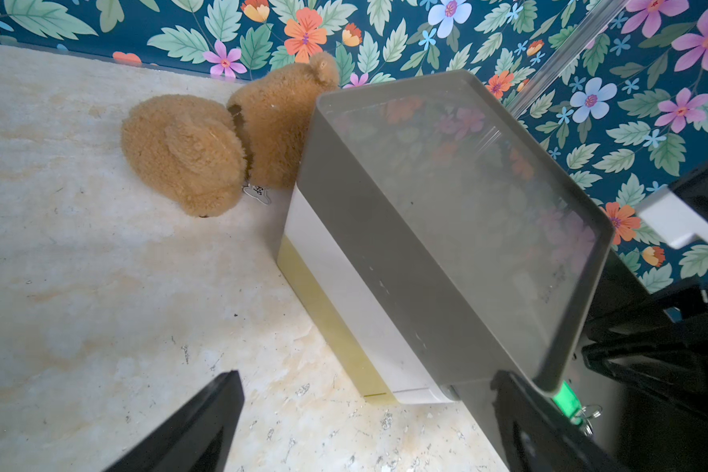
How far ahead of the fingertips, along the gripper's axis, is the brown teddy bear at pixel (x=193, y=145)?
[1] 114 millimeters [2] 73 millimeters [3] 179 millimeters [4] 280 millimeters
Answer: 3
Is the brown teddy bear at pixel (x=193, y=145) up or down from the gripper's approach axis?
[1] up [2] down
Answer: 1
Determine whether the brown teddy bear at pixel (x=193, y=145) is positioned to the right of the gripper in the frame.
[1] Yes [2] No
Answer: 2
